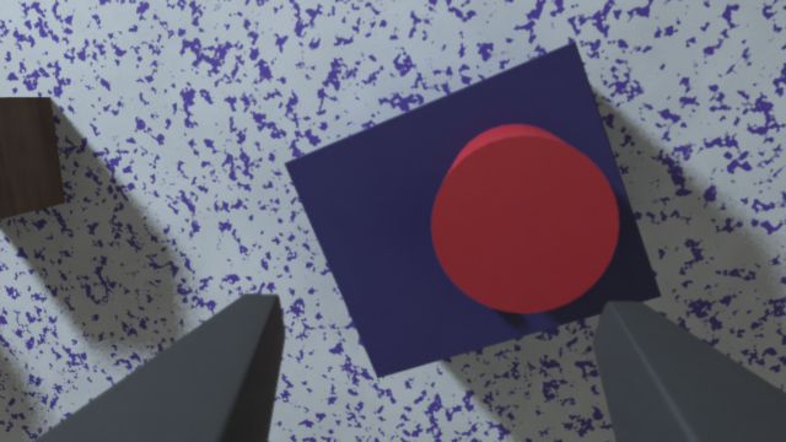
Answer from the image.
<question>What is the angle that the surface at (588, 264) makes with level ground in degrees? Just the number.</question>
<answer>0</answer>
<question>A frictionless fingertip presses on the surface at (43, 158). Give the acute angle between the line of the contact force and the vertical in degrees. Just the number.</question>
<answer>90</answer>
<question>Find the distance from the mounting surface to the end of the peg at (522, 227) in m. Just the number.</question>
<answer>0.054</answer>
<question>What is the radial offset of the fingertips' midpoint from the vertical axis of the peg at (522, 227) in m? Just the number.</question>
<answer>0.024</answer>
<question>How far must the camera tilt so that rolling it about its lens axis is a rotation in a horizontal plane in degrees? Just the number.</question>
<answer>17</answer>
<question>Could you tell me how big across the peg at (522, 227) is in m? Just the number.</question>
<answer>0.047</answer>
